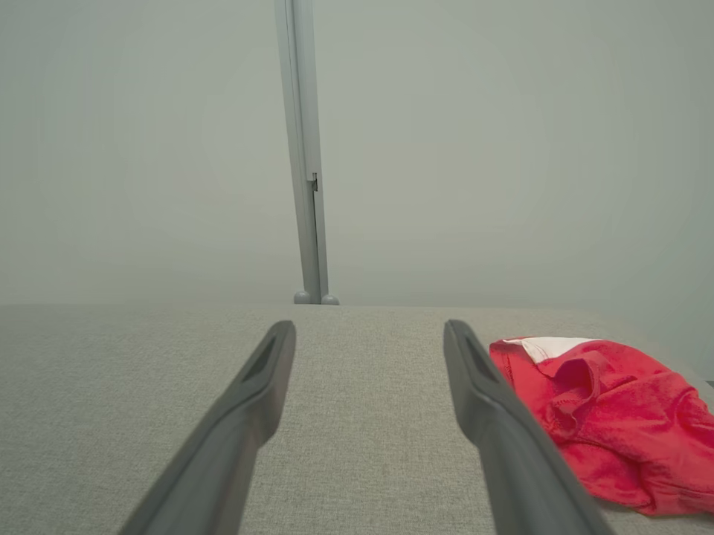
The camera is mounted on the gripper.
Operator: Check if the spot at pixel x=310, y=487 is closer to camera than the spot at pixel x=148, y=88.
Robot: yes
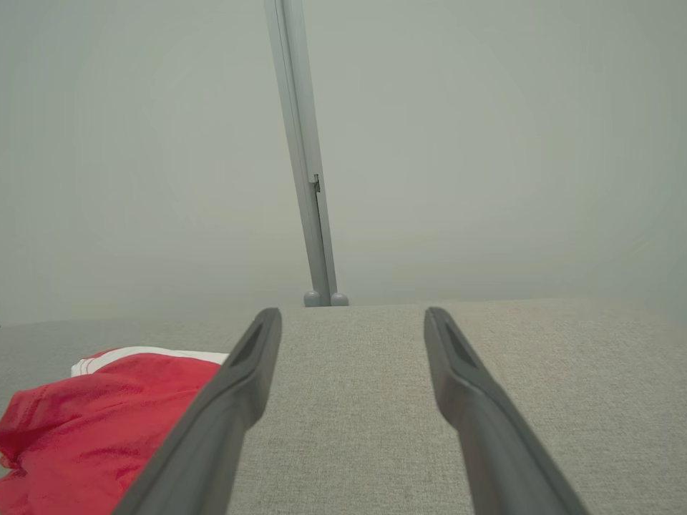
Operator: Check if the spot at pixel x=110, y=255 is closer to camera than the spot at pixel x=427, y=415.
Robot: no
